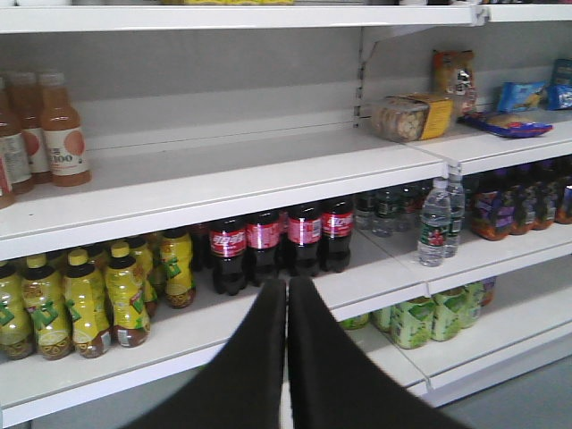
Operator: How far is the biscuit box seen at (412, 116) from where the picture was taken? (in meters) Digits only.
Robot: 1.013
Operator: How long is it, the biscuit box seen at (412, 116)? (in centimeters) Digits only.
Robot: 18.5
